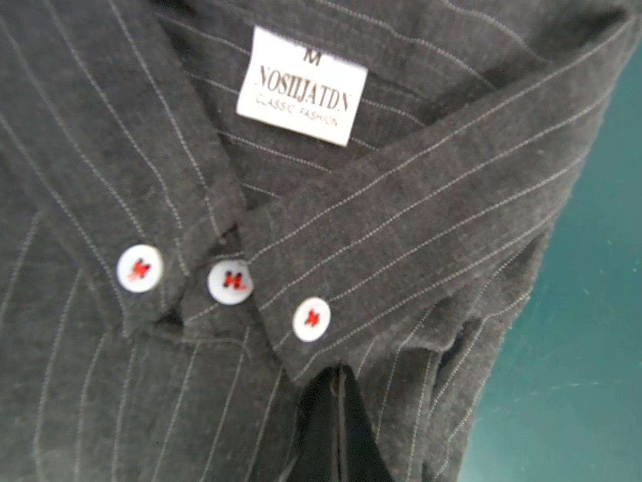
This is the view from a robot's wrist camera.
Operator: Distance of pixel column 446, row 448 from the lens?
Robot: 9.8 centimeters.
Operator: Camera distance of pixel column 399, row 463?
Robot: 8.8 centimeters.
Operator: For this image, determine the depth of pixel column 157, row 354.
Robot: 8.1 centimeters.
